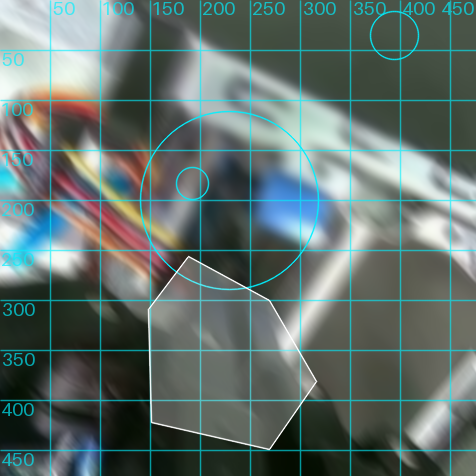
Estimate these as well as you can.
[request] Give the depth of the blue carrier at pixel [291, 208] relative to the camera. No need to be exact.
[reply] 15 cm
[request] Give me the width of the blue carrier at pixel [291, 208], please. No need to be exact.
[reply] 1 cm
